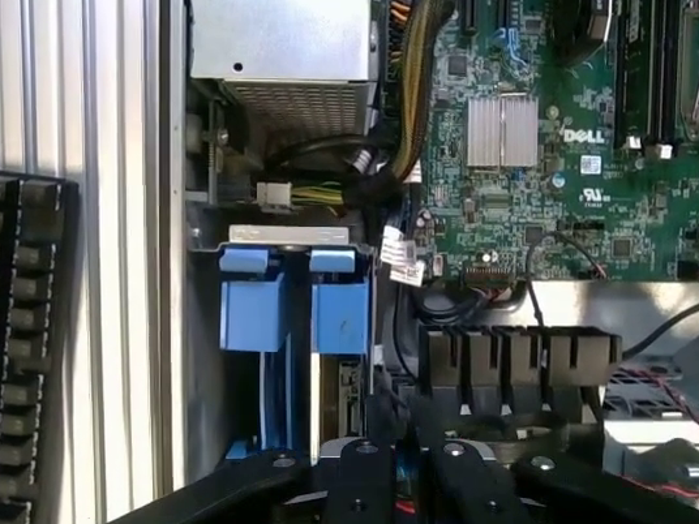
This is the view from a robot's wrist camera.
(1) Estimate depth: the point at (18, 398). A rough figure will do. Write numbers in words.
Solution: thirty-two centimetres
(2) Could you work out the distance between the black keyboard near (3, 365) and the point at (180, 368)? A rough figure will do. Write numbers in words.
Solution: twenty-two centimetres
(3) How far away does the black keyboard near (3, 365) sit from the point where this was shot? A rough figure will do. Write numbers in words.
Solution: thirty-two centimetres
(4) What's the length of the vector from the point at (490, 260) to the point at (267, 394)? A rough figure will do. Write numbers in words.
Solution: seventeen centimetres
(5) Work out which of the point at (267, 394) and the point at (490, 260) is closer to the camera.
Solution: the point at (267, 394)
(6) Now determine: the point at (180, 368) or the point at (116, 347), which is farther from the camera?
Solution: the point at (116, 347)
